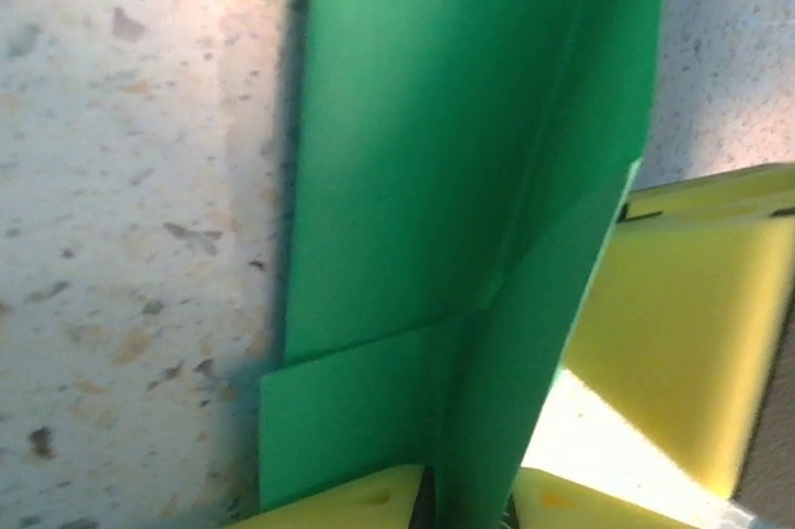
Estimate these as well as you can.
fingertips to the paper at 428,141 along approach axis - 1.8cm.
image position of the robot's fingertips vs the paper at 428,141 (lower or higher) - Lower.
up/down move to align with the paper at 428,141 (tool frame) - 5.1cm up.
